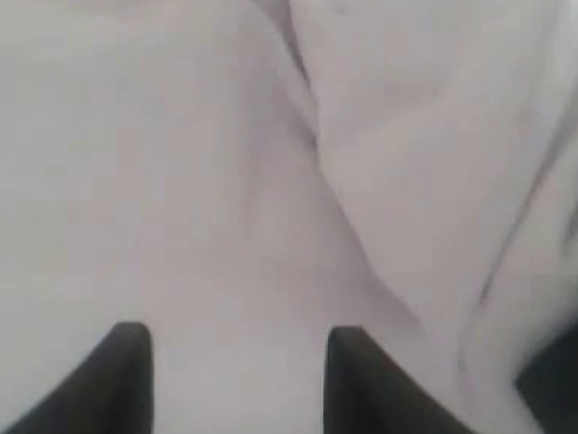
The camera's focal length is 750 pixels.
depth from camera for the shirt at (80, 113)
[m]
0.192 m.
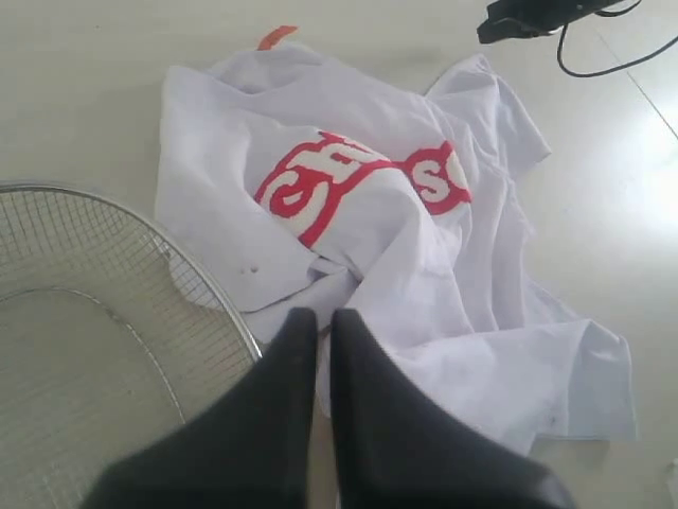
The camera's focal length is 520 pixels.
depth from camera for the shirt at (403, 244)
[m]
0.399 m.
